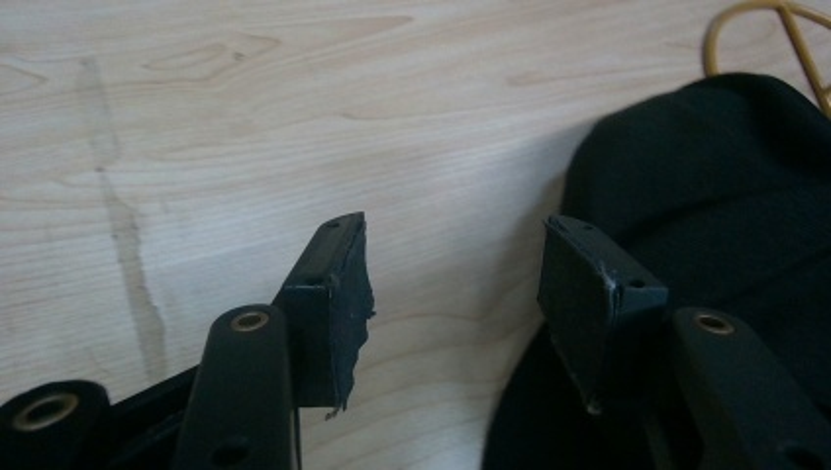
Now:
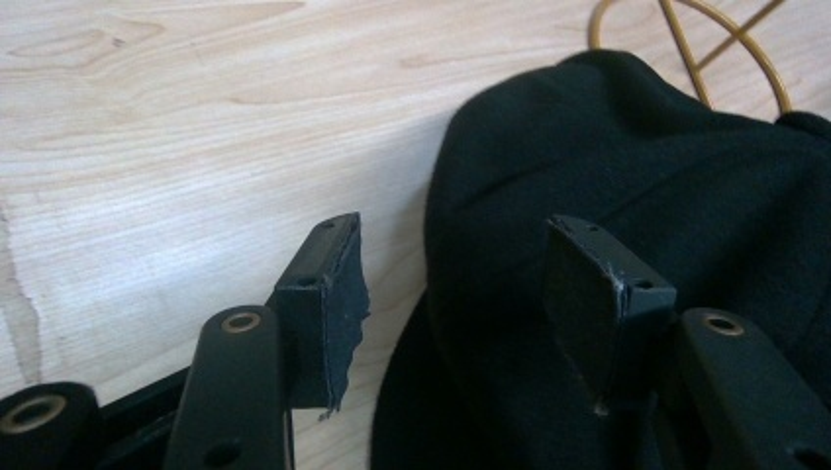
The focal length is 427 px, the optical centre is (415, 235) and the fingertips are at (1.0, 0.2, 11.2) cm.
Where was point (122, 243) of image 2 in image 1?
[240, 257]
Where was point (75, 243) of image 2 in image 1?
[197, 254]
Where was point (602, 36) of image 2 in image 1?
[719, 54]
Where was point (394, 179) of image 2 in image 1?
[503, 202]
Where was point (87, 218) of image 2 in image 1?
[208, 229]
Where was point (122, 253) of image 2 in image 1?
[240, 267]
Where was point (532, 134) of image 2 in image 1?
[675, 164]
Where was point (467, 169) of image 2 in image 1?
[599, 197]
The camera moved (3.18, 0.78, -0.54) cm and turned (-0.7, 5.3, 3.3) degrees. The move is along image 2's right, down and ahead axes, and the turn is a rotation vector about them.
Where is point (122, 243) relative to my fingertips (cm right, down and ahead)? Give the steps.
Match in image 1: (240, 257)
Lens distortion: small
Corrected for the turn = (240, 257) rotated by (0.7, -5.3, -3.3) degrees = (194, 264)
Parallax in x = 194 - 122 = 72 px
Pixels from centre = 194 - 415 = -221 px
Depth = (focal length × move right - pixels from centre × move ahead) / parallax = (427 × 3.18 - (-221) × (-0.54)) / 72 = (1357.86 - 119.34) / 72 = 1238.52 / 72 = 17.2 cm
Right of the camera = (x - centre x) × depth / focal length = (122 - 415) × 17.2 / 427 = -11.8 cm
Down from the camera = (y - centre y) × depth / focal length = (243 - 235) × 17.2 / 427 = 0.3 cm
From the fingertips = (right, down, depth) - fingertips = (-11.8, 0.3, 17.2) - (1.0, 0.2, 11.2) = (-12.8, 0.1, 6.0) cm
Between the fingers? no
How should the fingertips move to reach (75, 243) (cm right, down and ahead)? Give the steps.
Match in image 1: (197, 254)
Lens distortion: small
Corrected for the turn = (197, 254) rotated by (0.7, -5.3, -3.3) degrees = (146, 264)
Parallax in x = 146 - 75 = 71 px
Pixels from centre = 146 - 415 = -269 px
Depth = (focal length × move right - pixels from centre × move ahead) / parallax = (427 × 3.18 - (-269) × (-0.54)) / 71 = (1357.86 - 145.26) / 71 = 1212.6 / 71 = 17.1 cm
Right of the camera ≈ -13.8 cm
Down from the camera ≈ 0.3 cm
From the fingertips = (right, down, depth) - fingertips = (-13.8, 0.3, 17.1) - (1.0, 0.2, 11.2) = (-14.8, 0.1, 5.9) cm
Between the fingers? no
